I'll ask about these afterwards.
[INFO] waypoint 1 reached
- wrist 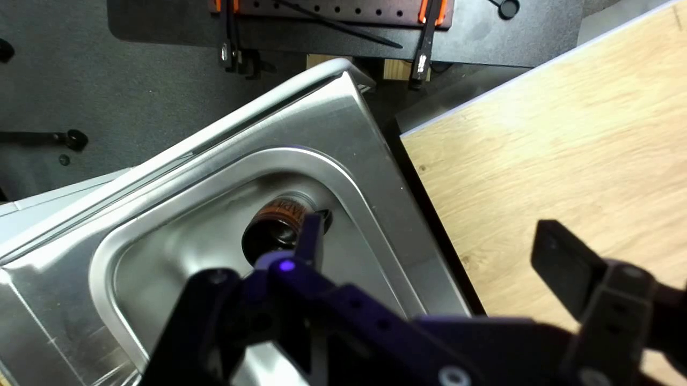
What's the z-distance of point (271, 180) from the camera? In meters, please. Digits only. 0.620
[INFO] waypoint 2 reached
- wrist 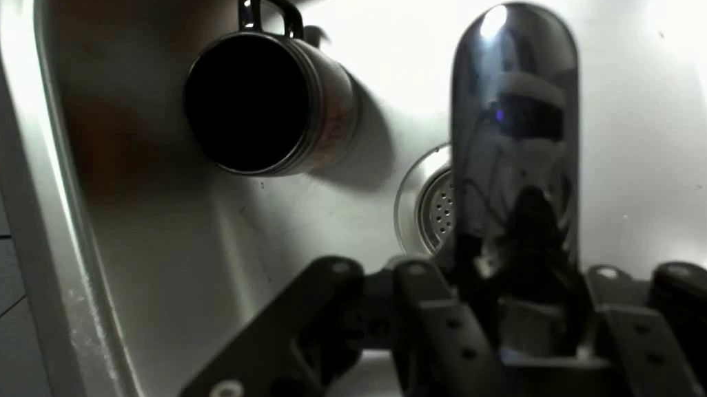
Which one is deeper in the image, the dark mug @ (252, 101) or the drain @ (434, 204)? drain
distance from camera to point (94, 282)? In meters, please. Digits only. 0.301
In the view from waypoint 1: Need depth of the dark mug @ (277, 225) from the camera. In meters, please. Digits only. 0.528
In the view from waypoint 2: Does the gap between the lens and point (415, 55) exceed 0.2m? Yes
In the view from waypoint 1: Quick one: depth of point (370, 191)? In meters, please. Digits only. 0.466
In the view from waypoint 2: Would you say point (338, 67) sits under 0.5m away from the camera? Yes
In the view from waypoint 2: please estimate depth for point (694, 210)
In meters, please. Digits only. 0.342
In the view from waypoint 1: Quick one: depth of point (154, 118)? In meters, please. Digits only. 1.414
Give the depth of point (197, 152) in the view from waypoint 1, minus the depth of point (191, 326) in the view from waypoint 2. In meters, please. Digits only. 0.172
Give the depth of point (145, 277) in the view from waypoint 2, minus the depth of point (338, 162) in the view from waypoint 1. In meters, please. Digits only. -0.129
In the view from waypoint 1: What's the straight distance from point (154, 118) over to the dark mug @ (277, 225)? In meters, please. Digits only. 1.112
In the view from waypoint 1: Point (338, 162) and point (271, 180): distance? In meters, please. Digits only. 0.192
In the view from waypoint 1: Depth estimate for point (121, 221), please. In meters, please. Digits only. 0.531
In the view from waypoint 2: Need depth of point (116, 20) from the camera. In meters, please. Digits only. 0.337
